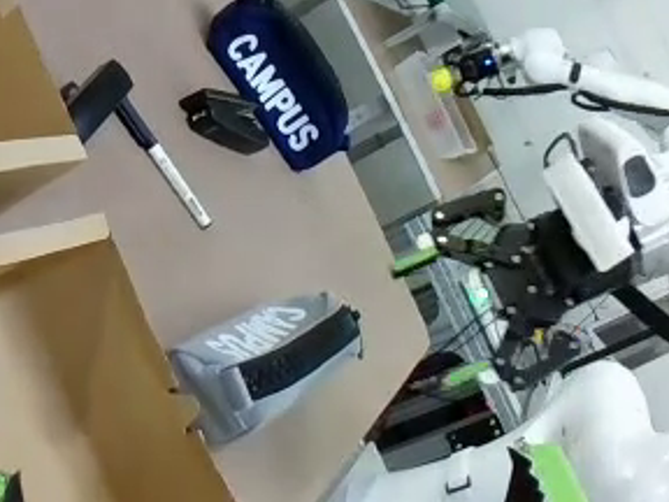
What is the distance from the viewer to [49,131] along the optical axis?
0.483 metres

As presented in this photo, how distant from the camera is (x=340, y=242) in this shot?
102.5cm

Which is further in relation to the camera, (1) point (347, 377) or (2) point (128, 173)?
(1) point (347, 377)

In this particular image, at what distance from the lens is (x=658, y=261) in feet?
1.983

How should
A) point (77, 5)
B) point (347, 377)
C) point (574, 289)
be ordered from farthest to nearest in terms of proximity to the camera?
1. point (347, 377)
2. point (77, 5)
3. point (574, 289)

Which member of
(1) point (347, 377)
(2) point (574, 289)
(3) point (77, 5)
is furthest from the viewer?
(1) point (347, 377)

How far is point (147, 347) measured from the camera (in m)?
0.480

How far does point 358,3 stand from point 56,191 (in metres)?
1.779

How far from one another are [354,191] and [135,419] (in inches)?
27.87

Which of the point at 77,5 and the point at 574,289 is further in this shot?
the point at 77,5

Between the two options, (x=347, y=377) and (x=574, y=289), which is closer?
(x=574, y=289)

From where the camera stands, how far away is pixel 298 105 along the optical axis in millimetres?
995

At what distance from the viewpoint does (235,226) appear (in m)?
0.800

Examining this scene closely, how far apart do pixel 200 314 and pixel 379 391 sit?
0.336 metres

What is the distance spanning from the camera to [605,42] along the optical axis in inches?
131.87

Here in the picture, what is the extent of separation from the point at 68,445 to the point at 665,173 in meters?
0.455

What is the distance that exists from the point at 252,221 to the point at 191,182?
93 millimetres

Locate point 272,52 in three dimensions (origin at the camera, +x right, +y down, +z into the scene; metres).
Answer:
(-0.069, -0.232, 0.964)

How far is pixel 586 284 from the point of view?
1.929 ft

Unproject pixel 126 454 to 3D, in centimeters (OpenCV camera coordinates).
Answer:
(-12.6, 12.5, 49.7)

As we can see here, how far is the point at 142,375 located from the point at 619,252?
30.7 centimetres

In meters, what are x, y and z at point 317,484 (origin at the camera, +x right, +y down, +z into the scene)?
(-0.013, 0.209, 0.739)

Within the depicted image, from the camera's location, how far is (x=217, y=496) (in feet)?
1.572
